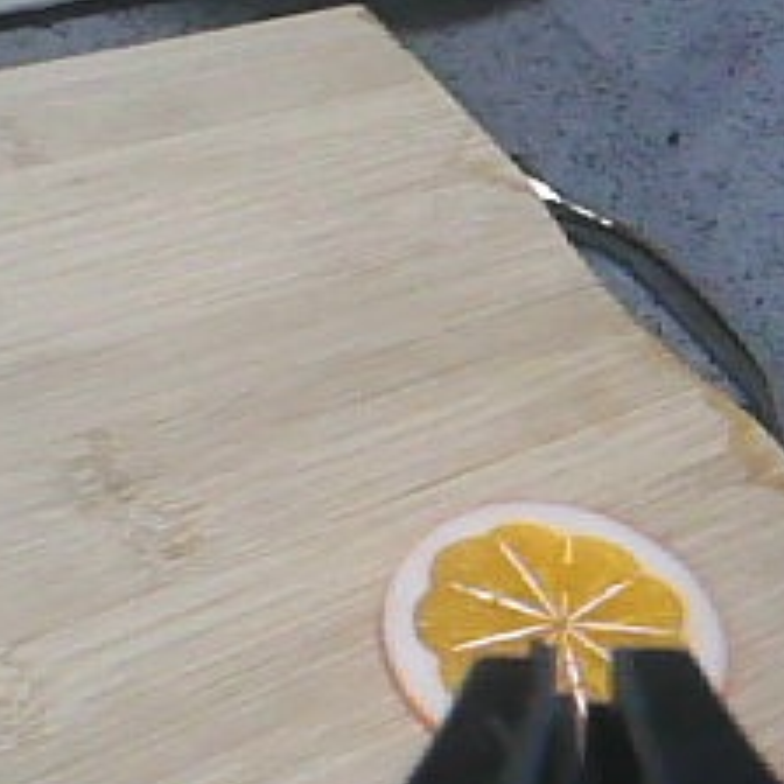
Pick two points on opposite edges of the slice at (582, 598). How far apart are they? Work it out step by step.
Physical size: about 5.6 cm
Edges: (387, 622), (700, 585)
Size in the image = sqrt((700 - 387)^2 + (622 - 585)^2) = 315 px
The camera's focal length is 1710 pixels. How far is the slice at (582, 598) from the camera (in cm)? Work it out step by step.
Distance from the camera = focal length * physical size / size in the image = 1710 * 5.6 / 315 = 30.4 cm
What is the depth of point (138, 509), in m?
0.301
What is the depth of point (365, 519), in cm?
30.5
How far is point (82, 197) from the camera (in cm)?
35.7
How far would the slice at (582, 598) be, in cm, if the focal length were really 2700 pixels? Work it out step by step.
Distance from the camera = focal length * physical size / size in the image = 2700 * 5.6 / 315 = 48.0 cm
